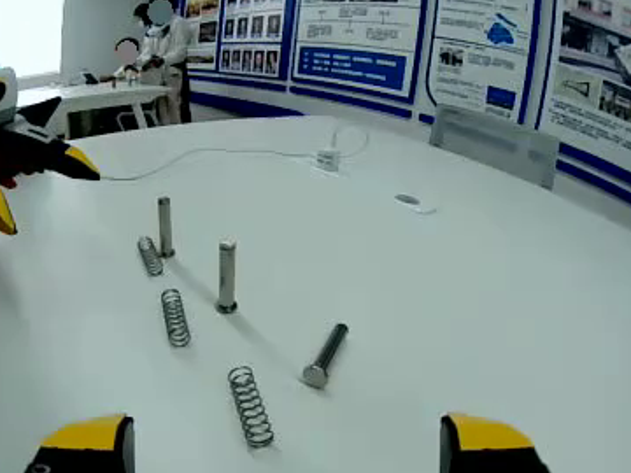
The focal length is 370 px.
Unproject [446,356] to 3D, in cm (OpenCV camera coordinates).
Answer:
(10.2, 9.2, 26.3)

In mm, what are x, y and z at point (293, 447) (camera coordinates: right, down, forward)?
(-10, 116, 179)

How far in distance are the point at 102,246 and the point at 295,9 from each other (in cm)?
313.0

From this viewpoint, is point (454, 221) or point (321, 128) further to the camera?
point (321, 128)

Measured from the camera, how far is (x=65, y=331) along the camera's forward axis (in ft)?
0.72

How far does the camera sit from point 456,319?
12.13 inches

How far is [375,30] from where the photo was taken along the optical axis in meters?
2.33

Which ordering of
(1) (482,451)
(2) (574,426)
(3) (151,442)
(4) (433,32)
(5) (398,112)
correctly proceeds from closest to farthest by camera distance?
(1) (482,451) < (3) (151,442) < (2) (574,426) < (4) (433,32) < (5) (398,112)

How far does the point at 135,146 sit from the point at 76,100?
1611mm

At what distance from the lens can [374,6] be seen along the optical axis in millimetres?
2271

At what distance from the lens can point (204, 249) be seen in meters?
0.36

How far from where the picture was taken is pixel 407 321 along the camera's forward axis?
29.9cm

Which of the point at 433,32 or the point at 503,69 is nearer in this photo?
the point at 503,69

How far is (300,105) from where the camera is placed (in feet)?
10.05

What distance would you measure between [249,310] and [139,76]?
2.87 metres

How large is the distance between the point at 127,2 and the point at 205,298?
5.05 m

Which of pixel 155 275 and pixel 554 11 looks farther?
pixel 554 11

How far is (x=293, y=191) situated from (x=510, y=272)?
324 mm

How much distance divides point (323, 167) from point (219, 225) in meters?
0.30

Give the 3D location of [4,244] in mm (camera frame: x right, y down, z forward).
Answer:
(-345, 6, 305)

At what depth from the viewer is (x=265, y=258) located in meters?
0.36

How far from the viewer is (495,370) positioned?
25.2 centimetres

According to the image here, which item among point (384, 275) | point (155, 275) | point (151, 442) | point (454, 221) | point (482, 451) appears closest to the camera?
point (482, 451)
